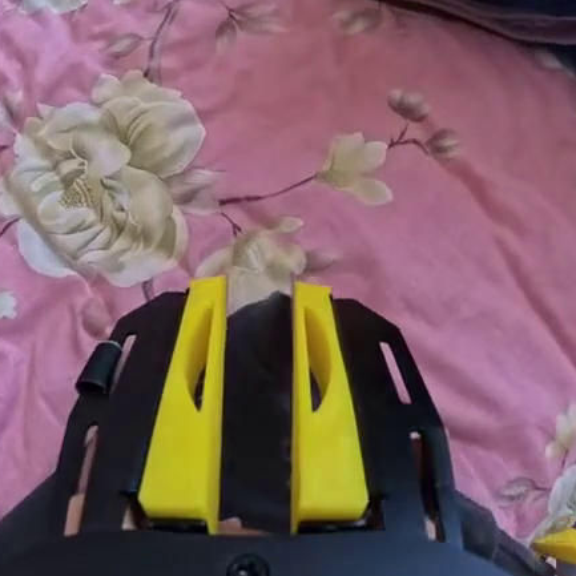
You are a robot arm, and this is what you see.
measured depth of the surface at <563, 421>:
21 centimeters
measured depth of the surface at <446, 100>:
27 centimeters
measured depth of the surface at <410, 218>:
23 centimeters
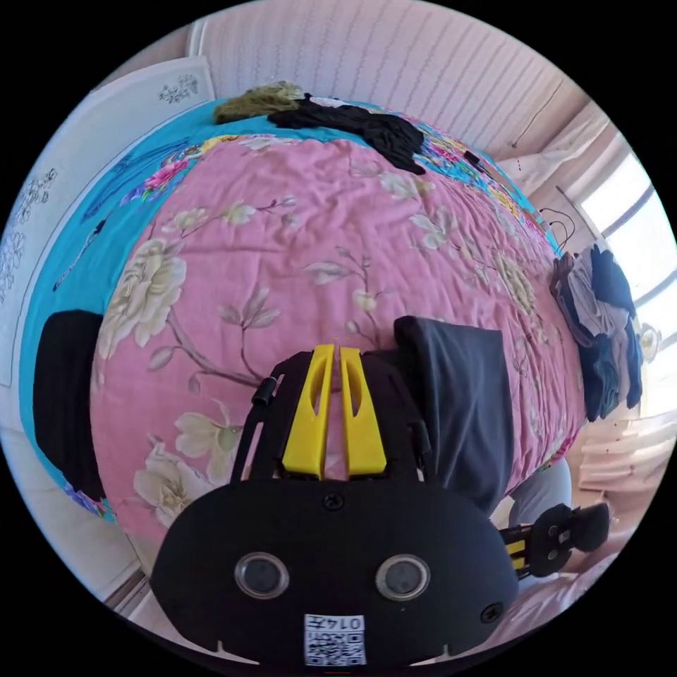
measured depth of the surface at <486, 213>:
41 centimeters
measured depth of the surface at <493, 316>:
30 centimeters
measured depth of the surface at <299, 224>:
25 centimeters
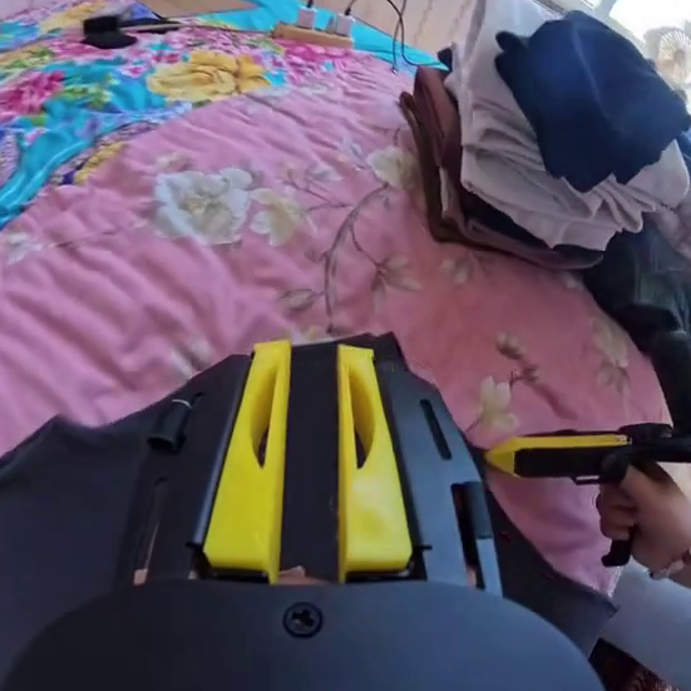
measured depth of the surface at <80, 504>:
20 centimeters
measured depth of the surface at <152, 184>:
32 centimeters
measured depth of the surface at <586, 549>:
30 centimeters
